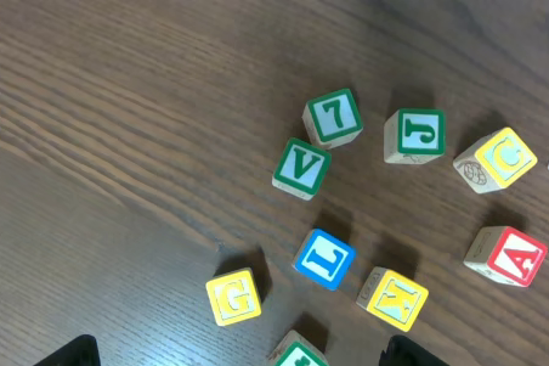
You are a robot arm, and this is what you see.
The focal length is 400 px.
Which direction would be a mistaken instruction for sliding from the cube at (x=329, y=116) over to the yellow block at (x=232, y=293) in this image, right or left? Right.
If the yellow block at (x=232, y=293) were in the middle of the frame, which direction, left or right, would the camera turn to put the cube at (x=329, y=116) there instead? Right.
